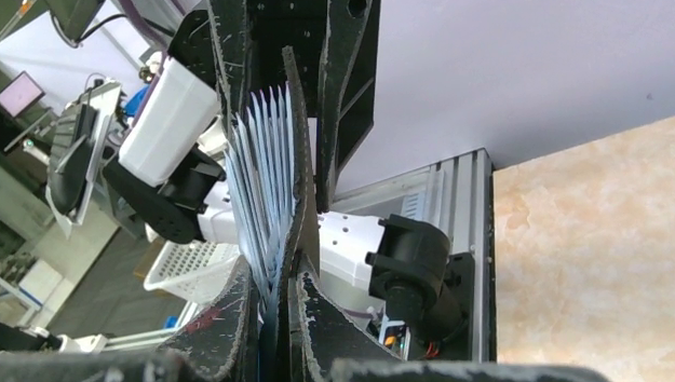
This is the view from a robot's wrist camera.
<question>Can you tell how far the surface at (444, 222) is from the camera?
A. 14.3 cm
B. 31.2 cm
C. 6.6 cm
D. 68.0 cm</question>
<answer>D.</answer>
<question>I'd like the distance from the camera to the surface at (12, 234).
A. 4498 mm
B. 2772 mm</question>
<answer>A.</answer>
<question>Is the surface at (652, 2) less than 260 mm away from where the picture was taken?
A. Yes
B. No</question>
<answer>B.</answer>
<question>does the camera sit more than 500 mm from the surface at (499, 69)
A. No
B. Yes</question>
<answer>B.</answer>
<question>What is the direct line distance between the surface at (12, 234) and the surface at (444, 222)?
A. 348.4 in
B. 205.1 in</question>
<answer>B.</answer>
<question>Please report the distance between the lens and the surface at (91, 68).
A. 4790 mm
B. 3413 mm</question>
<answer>B.</answer>
